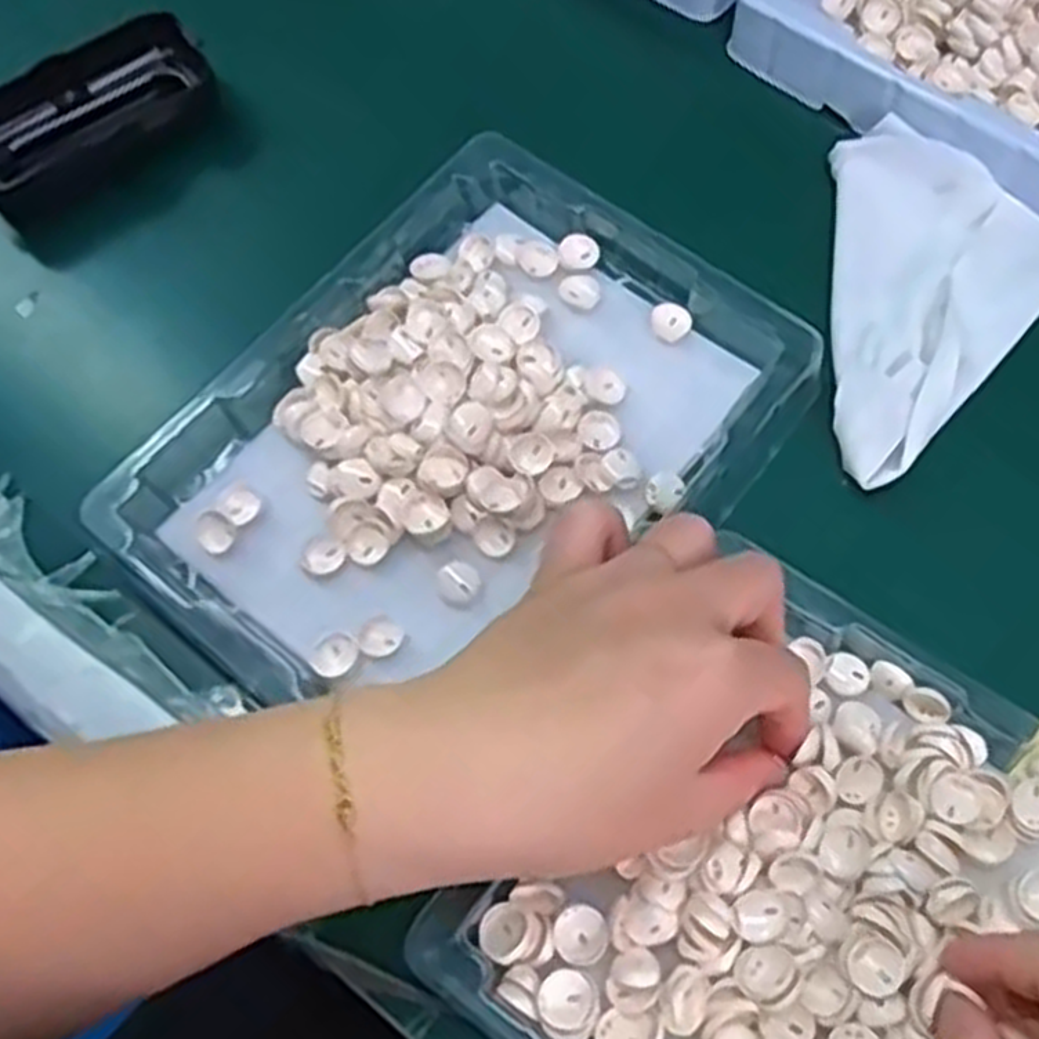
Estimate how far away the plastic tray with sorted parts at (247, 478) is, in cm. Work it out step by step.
Edges: (226, 675), (686, 248)
Real size ≈ 22.6 cm
Size in pixels = sqrt((686 - 226)^2 + (675 - 248)^2) = 628 px
Focal length ≈ 1090 px
Distance = focal length * real size / size in pixels = 1090 * 22.6 / 628 = 39.2 cm
